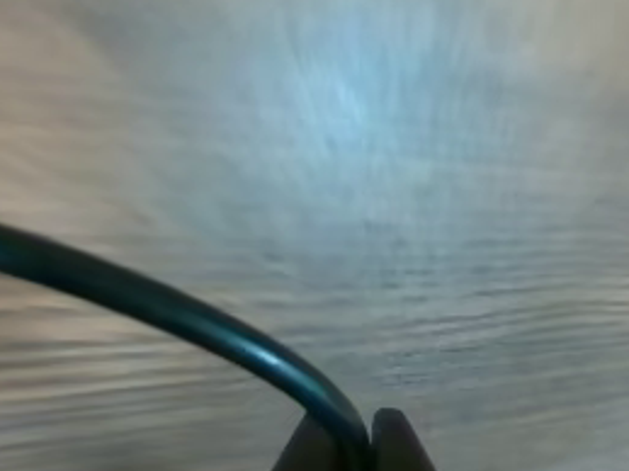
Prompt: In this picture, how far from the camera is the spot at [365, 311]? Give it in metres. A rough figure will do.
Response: 0.14 m

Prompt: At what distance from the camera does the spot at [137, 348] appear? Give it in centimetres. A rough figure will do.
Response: 12 cm

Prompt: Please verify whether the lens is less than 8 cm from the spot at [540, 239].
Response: no

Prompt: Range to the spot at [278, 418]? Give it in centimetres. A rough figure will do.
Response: 14 cm

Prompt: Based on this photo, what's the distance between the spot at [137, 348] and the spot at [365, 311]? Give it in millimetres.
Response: 43 mm

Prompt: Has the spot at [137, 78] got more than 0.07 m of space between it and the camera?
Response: yes

